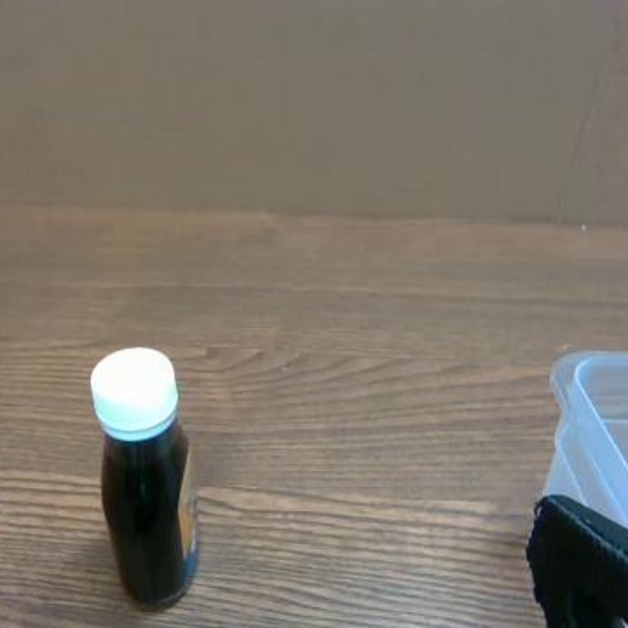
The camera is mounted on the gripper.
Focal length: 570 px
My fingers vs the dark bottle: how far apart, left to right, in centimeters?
left 4.0 cm
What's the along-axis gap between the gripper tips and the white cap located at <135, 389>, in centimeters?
9.4 cm
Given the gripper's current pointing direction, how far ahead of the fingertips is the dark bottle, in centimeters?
8.6 cm
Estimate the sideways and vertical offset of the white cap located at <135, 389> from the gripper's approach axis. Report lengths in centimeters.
left 4.2 cm, down 3.7 cm
